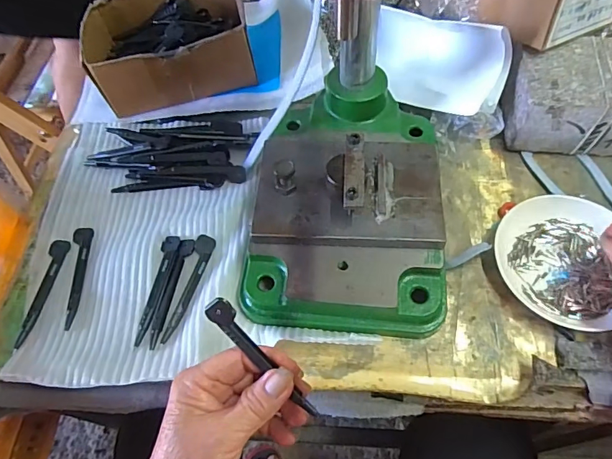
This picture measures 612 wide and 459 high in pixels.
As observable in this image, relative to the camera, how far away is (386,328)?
1.139 feet

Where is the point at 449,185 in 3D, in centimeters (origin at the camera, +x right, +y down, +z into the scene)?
(13.7, -4.2, 42.7)

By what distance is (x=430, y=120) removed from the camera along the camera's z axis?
0.445 m

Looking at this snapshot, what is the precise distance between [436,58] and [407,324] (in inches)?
10.62

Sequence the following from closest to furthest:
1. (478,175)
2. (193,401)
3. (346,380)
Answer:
1. (193,401)
2. (346,380)
3. (478,175)

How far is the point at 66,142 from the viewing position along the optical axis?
0.481 meters

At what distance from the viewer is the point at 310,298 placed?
33.2cm

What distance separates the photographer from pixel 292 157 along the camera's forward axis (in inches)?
15.15

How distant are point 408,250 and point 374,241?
2.7 centimetres

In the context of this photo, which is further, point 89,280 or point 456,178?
point 456,178

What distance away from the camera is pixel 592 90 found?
394mm

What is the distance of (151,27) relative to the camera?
1.560 ft

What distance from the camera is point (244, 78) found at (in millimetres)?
468

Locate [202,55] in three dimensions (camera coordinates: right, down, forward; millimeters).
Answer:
(-100, -168, 436)

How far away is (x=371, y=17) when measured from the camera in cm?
36.2

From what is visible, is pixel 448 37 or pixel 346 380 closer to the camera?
pixel 346 380

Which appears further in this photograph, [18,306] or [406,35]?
[406,35]

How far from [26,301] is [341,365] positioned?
0.263m

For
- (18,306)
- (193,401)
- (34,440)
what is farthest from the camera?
(34,440)

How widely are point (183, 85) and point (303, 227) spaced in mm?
219

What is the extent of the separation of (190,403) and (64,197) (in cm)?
26.8

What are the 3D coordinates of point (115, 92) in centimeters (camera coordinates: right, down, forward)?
(-18.7, -13.5, 44.7)

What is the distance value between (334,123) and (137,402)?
291mm
